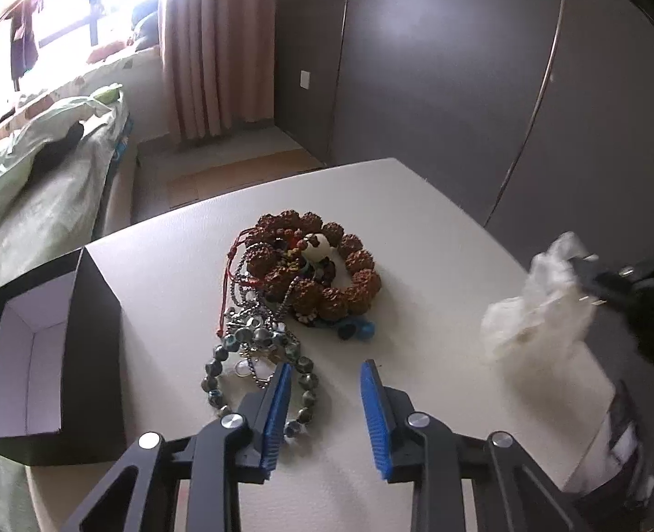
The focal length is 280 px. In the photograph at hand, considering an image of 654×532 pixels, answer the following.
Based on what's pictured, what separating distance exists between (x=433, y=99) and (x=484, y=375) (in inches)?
27.71

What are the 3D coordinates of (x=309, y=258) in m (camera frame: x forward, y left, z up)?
(0.187, 0.012, 0.005)

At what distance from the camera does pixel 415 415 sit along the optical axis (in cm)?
7.7

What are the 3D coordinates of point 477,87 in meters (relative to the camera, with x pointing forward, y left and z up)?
(0.480, -0.335, 0.415)

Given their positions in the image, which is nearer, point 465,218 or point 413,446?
point 413,446

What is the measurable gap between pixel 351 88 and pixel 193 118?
2.882 feet

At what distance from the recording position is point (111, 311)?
14.6 centimetres

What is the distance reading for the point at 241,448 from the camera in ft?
0.20

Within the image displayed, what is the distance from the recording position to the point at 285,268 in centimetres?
17.0

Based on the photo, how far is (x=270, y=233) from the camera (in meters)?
0.18

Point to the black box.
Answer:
[49,348]

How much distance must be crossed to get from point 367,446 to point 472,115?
68.3 centimetres

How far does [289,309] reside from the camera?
0.587 feet

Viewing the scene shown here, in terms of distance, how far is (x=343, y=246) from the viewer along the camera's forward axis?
0.20m

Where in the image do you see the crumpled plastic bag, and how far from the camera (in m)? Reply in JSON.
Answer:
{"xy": [538, 302], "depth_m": 0.115}

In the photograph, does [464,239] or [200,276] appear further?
[464,239]

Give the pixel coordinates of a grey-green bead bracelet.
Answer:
[257, 366]

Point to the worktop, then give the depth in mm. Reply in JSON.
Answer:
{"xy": [418, 219], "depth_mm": 257}

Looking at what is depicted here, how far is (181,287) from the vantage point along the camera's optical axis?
0.19m

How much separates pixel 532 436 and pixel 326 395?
0.464 feet

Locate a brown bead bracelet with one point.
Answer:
(326, 265)

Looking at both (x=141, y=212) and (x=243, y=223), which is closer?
(x=243, y=223)
